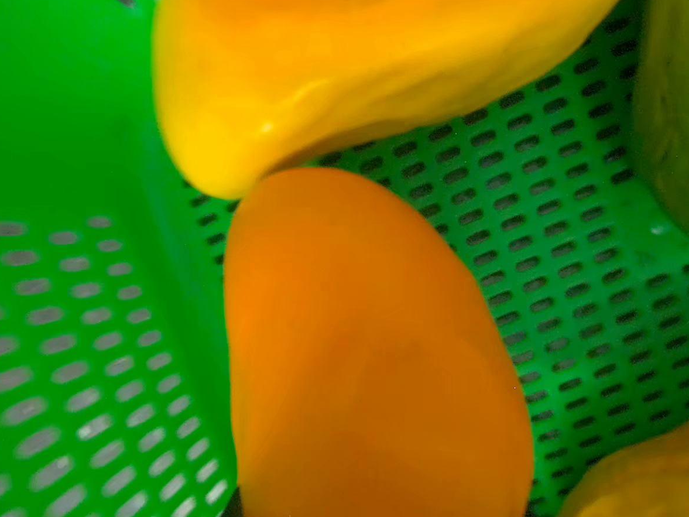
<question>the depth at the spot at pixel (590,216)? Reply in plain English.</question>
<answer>In camera coordinates, the spot at pixel (590,216) has a depth of 4.6 inches.</answer>
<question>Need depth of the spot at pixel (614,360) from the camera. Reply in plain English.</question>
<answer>In this image, the depth of the spot at pixel (614,360) is roughly 4.6 inches.</answer>
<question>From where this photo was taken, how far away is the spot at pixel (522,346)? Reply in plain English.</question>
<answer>By my estimate, the spot at pixel (522,346) is 4.8 inches from the camera.</answer>
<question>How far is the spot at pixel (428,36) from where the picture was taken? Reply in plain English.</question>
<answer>The spot at pixel (428,36) sits 2.7 inches from the camera.</answer>
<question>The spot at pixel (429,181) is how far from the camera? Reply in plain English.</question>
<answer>In this image, the depth of the spot at pixel (429,181) is roughly 4.9 inches.</answer>
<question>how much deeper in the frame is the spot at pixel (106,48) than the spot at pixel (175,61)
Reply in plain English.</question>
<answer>In this image, the spot at pixel (106,48) is behind the spot at pixel (175,61) by roughly 0.9 inches.</answer>
